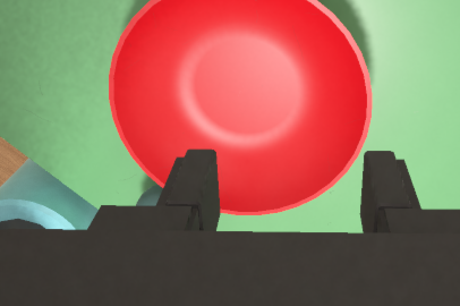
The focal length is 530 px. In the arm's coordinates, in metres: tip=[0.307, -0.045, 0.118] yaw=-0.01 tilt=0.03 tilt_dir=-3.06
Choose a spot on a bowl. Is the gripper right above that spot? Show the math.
Bowl: at (243, 90)
Where the gripper would land: (306, 9)
Offset right in the image ≈ -0.040 m
Offset up in the image ≈ -0.058 m
Image right, in the arm's axes = (cos(yaw), sin(yaw)) = (cos(-0.01), sin(-0.01)) = (1.000, -0.010)
Image up, in the arm's axes = (-sin(yaw), cos(yaw)) = (0.010, 1.000)
Move = offset right * image right + offset up * image up = -0.040 * (1.000, -0.010) + (-0.058) * (0.010, 1.000) = (-0.041, -0.058) m
Target = tip + move = (0.307, -0.045) + (-0.041, -0.058) = (0.266, -0.103) m
Length of the move = sqrt((-0.041)^2 + (-0.058)^2) = 0.071 m
Lined up (within 0.02 m)? 0.071 >= 0.02, so no
